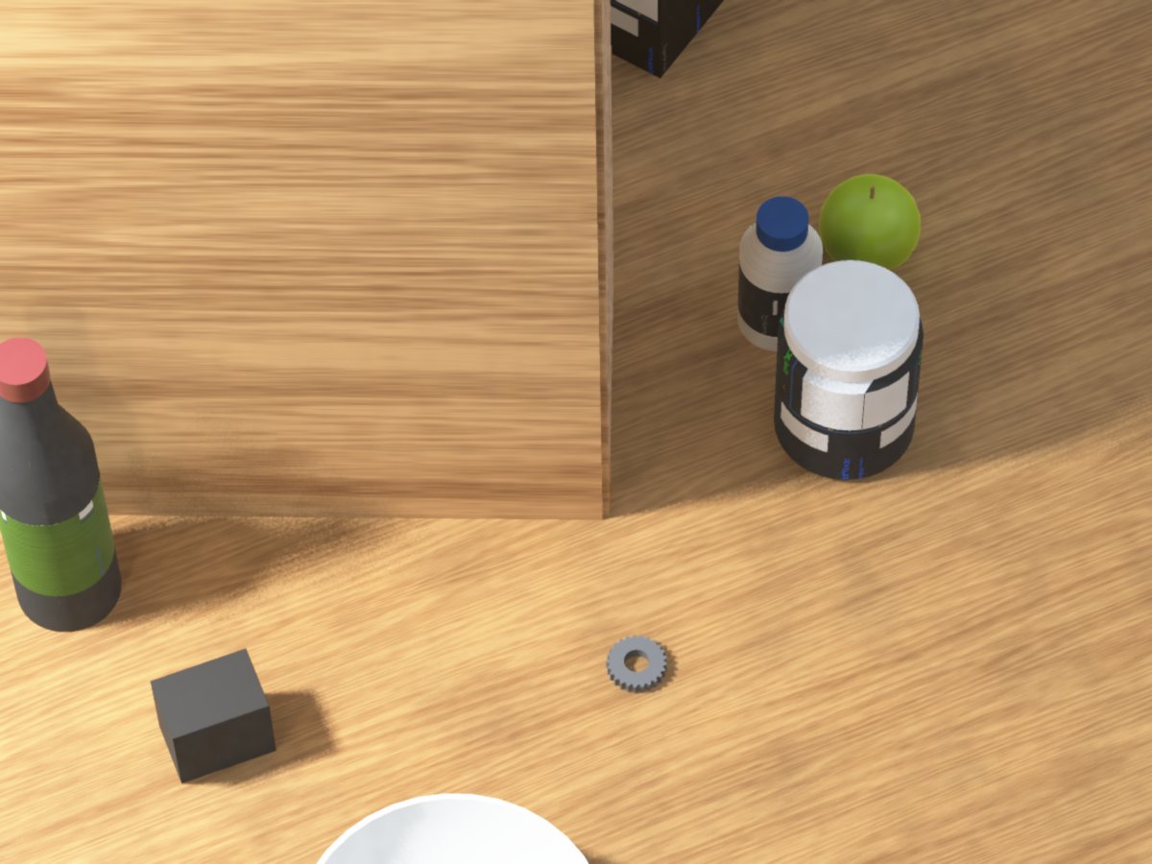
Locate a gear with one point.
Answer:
(640, 650)

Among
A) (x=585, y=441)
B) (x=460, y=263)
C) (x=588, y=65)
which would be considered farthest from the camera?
(x=585, y=441)

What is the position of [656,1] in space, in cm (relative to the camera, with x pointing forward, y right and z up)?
(251.3, 4.8, 25.9)

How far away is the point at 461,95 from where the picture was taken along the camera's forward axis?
6.788ft

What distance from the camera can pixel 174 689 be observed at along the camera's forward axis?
228.7cm

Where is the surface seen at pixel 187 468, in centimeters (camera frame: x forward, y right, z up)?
(236.5, -22.0, -2.1)

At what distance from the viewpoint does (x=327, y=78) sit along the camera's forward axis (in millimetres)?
2059

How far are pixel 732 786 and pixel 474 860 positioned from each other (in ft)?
0.500

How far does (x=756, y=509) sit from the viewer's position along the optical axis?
7.890 ft

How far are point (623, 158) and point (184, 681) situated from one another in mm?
463

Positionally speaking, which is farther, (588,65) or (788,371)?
(788,371)

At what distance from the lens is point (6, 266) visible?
7.220ft

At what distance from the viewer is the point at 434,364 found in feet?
7.450

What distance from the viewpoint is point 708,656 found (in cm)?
235.3

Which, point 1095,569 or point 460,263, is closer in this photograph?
point 460,263

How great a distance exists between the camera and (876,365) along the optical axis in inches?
91.33

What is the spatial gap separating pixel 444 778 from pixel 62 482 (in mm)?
269

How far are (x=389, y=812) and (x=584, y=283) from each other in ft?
0.996
